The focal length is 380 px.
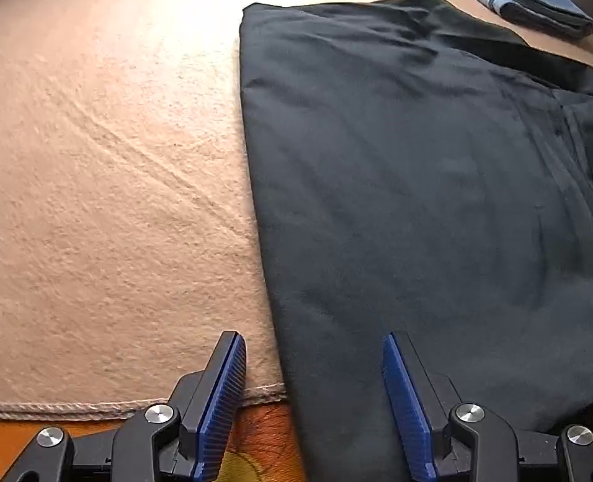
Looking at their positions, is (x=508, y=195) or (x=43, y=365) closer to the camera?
(x=43, y=365)

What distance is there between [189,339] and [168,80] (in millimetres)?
148

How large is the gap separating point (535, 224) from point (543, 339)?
0.054 meters

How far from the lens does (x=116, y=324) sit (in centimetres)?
12.6

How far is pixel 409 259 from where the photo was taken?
13.6cm

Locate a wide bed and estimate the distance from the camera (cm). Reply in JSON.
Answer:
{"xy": [30, 153], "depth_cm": 15.9}

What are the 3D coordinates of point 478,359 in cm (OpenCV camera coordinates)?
(6.2, 4.1, 11.7)

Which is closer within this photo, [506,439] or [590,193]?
[506,439]

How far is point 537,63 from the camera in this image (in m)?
0.232

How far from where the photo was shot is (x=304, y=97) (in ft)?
0.574

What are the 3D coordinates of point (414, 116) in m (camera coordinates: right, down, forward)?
(0.059, -0.063, 0.180)

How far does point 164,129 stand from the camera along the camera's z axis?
0.178 meters

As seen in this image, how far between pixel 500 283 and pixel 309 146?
0.319 ft

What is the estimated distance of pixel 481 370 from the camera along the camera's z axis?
114 mm

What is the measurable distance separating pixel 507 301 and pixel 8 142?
25.1cm

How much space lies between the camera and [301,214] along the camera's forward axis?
0.144m

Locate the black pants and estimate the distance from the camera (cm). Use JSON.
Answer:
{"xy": [446, 201], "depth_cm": 15.0}

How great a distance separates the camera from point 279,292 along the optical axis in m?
0.127

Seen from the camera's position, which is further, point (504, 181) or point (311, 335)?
point (504, 181)
